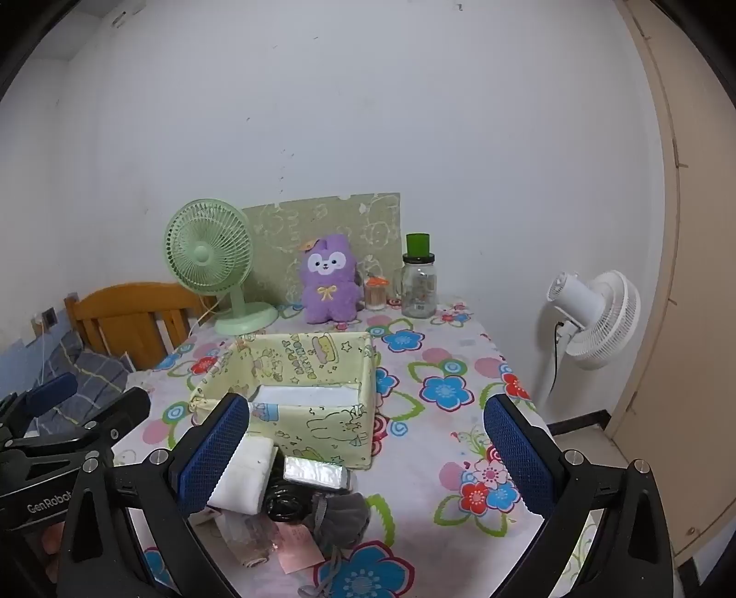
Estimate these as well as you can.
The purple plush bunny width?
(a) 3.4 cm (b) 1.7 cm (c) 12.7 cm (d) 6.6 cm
(c) 12.7 cm
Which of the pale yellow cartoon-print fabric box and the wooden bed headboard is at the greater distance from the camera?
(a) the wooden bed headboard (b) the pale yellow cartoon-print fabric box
(a) the wooden bed headboard
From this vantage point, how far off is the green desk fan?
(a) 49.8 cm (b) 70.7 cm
(a) 49.8 cm
